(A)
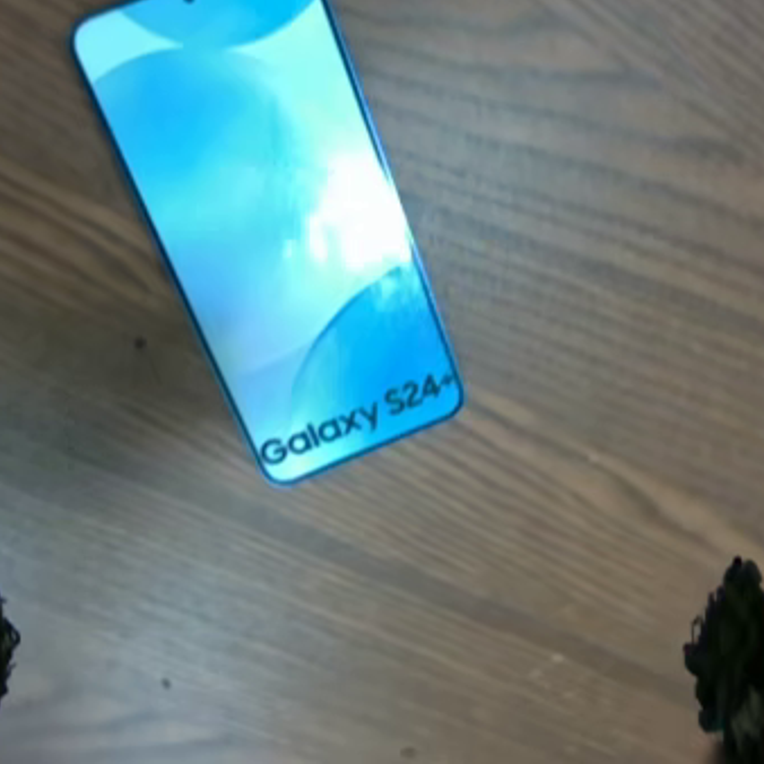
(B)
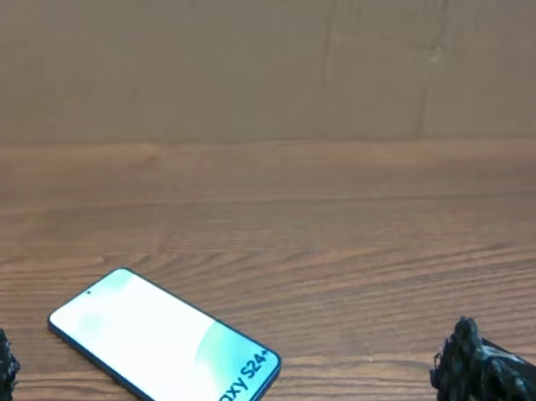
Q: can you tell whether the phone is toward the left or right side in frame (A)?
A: Left
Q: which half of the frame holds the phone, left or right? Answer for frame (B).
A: Left
